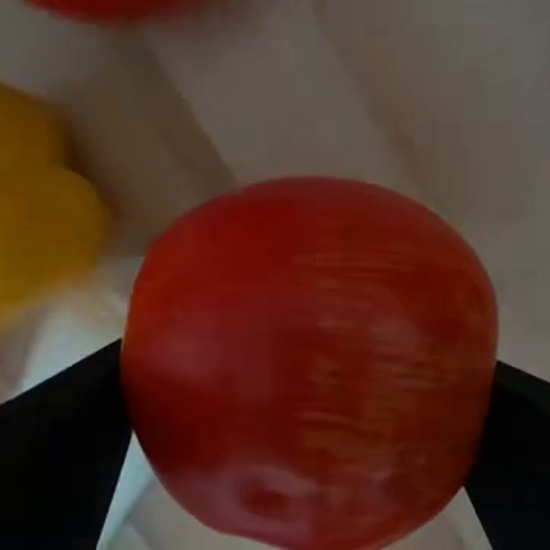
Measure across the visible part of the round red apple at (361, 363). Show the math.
Physical span ≈ 6.0 cm
Endpoints: (121, 363), (494, 363)
Apparent span = 494 − 121 = 373 px
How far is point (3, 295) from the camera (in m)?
0.119
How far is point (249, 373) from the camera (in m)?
0.069
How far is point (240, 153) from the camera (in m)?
0.163
